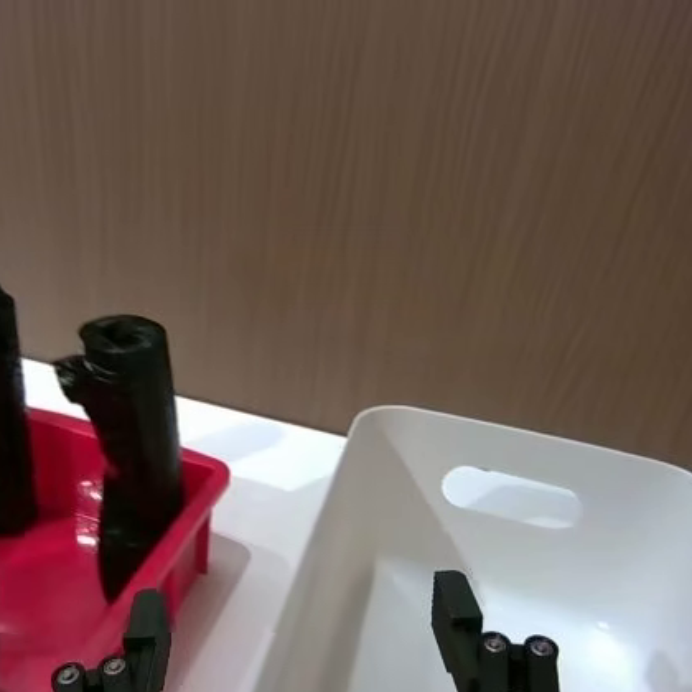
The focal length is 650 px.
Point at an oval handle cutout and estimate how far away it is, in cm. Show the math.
Position in the image: (511, 496)
Edges: (442, 481), (583, 515)
Size in the image = √((583 - 442)² + (515 - 481)²) = 145 px
Physical size ≈ 8.0 cm
Depth = focal length · physical size / size in the image = 650 · 8.0 / 145 = 35.9 cm
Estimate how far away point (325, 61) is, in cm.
44.2
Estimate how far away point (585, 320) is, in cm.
46.8
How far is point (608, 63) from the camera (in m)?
0.40
